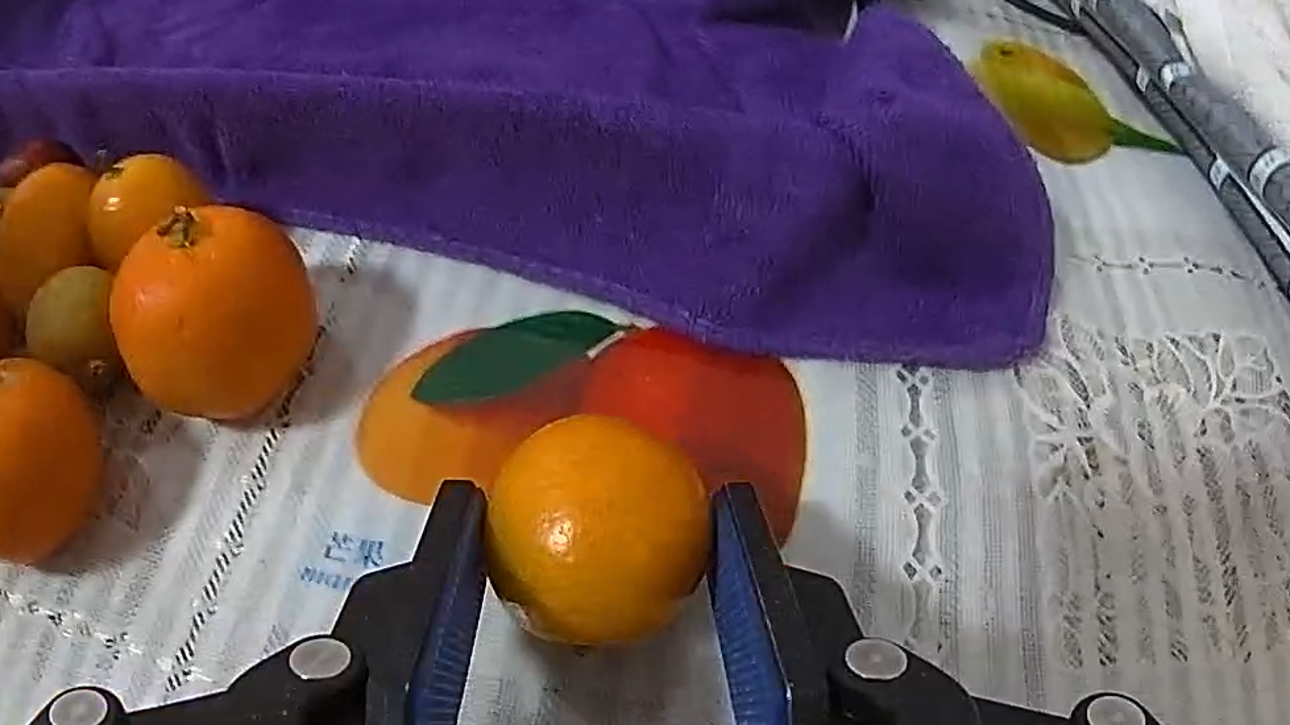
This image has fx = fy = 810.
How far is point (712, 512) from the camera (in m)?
0.111
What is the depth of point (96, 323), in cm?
14.4
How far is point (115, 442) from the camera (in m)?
0.148
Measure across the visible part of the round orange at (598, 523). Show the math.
Actual span ≈ 3.3 cm
Edge pixels: (598, 415), (598, 646)
Span in pixels = 646 - 415 = 231 px
